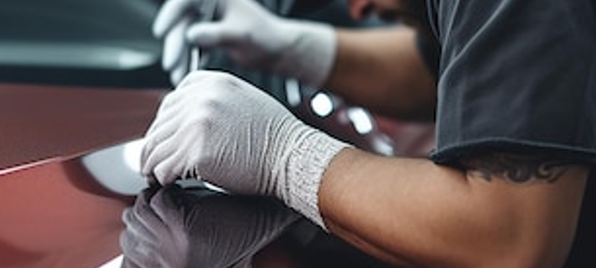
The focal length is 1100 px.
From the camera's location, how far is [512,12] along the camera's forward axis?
1001mm

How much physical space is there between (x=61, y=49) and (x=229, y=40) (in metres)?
0.25

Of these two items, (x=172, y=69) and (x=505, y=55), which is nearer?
(x=505, y=55)

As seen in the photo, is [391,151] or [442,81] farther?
[391,151]

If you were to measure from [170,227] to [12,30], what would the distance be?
28.7 inches

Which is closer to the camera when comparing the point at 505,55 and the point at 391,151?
the point at 505,55

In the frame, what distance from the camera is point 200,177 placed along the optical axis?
1138 mm

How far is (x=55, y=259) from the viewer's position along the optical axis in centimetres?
88

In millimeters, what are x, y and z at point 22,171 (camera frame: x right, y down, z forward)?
(-252, 34, 994)

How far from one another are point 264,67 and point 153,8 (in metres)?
0.20

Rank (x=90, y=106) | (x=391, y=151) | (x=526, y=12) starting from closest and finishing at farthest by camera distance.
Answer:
(x=526, y=12), (x=90, y=106), (x=391, y=151)

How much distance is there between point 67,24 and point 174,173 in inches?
23.7

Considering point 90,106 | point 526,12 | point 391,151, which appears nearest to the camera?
point 526,12

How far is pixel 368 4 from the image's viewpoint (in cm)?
153

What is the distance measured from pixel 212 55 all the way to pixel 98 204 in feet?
1.90

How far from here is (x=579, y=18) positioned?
1006mm

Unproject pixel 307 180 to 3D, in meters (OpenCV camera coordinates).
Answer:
(0.01, 0.05, 1.13)

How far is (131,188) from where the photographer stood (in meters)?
1.07

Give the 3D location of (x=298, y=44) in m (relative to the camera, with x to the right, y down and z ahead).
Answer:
(0.00, -0.14, 1.79)

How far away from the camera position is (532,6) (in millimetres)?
1001

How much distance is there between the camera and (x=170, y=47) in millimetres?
1490

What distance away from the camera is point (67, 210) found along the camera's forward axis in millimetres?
966

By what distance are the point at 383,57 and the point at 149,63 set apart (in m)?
0.48
